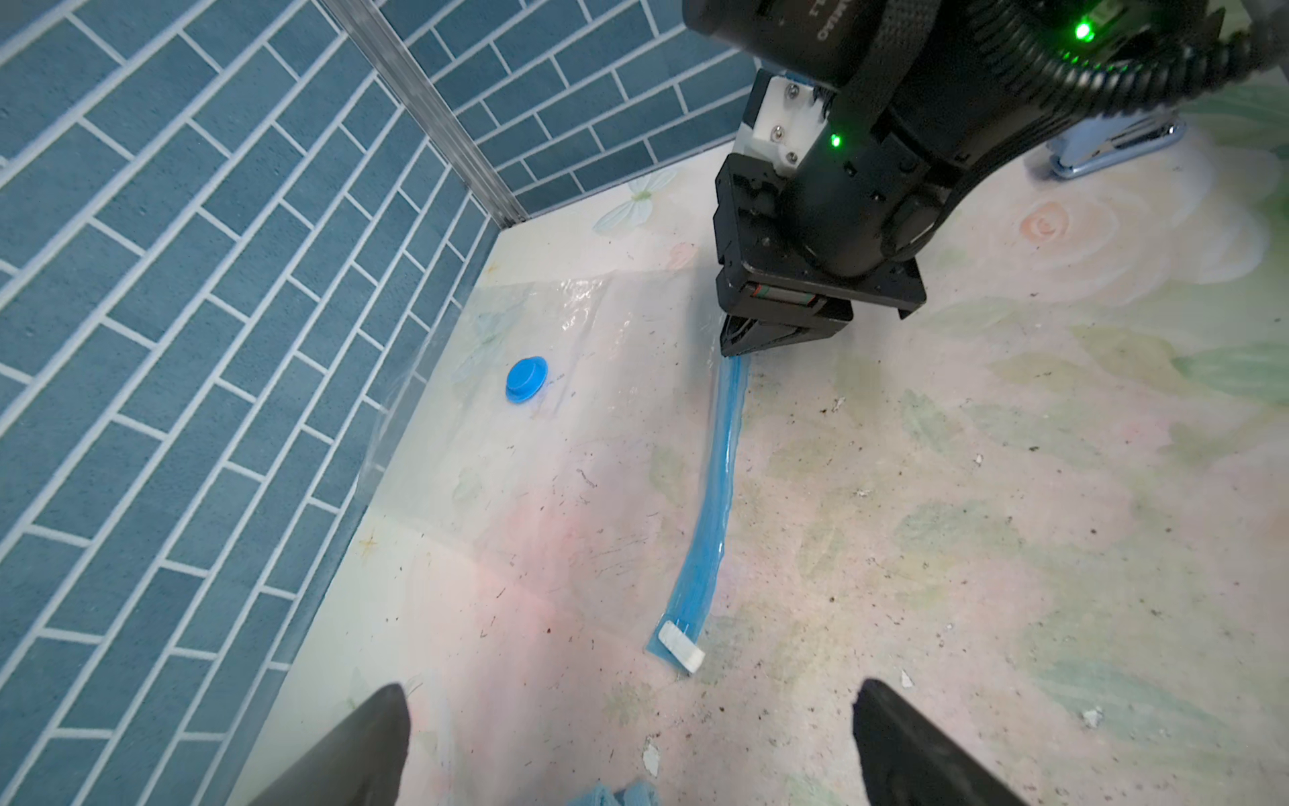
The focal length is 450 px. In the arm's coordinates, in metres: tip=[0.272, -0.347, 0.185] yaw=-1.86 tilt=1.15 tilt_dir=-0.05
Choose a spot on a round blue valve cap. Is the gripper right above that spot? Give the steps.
Round blue valve cap: pixel (526, 379)
Spot straight below the gripper: (797, 735)
Error right in the picture ≈ -0.198 m
Error up in the picture ≈ 0.282 m
Picture right, in the arm's axes = (cos(yaw), sin(yaw)) = (cos(-1.86), sin(-1.86)) = (-0.285, -0.958)
Picture up, in the arm's axes = (-sin(yaw), cos(yaw)) = (0.958, -0.285)
Move = error right · picture right + error up · picture up = -0.198 · (-0.285, -0.958) + 0.282 · (0.958, -0.285) = (0.327, 0.109) m
Goal = tip + move = (0.272, -0.347) + (0.327, 0.109) = (0.599, -0.238) m
Length of the move = √(0.327² + 0.109²) = 0.345 m
Lined up (within 0.02 m)? 0.345 ≥ 0.02, so no
